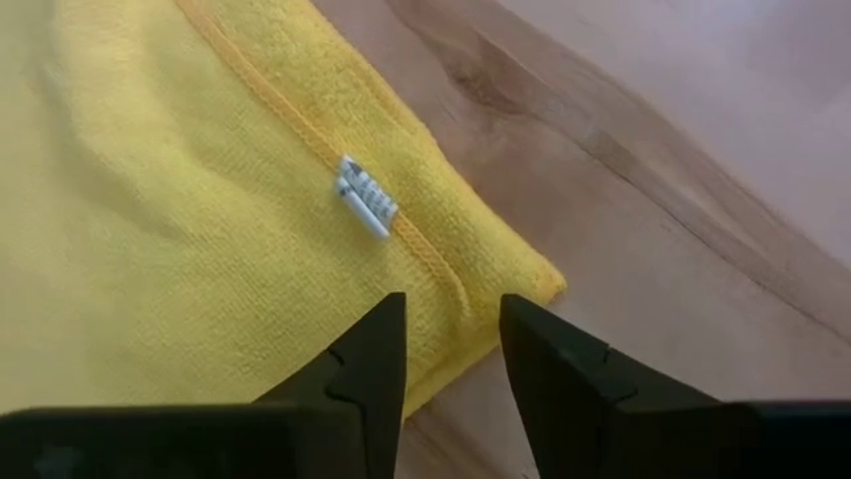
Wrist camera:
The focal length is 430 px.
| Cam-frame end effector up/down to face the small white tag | up |
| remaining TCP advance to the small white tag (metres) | 0.017 |
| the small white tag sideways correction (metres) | left: 0.026 |
